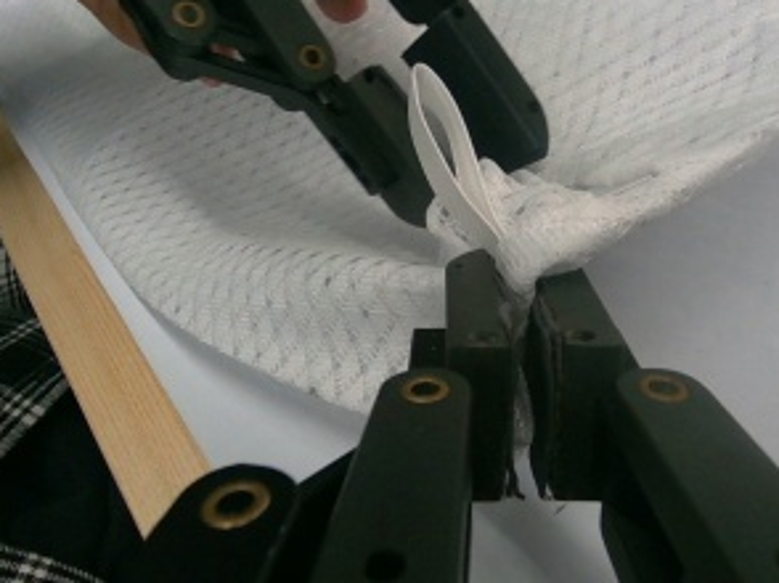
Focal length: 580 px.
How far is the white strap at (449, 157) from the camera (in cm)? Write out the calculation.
True size ≈ 1.0 cm
Edges: (422, 168), (472, 149)
Size in the image = √((472 - 422)² + (168 - 149)²) = 53 px
Depth = focal length × true size / size in the image = 580 × 1.0 / 53 = 10.9 cm
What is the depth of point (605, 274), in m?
0.15
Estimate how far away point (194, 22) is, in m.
0.11
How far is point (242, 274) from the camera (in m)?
0.17
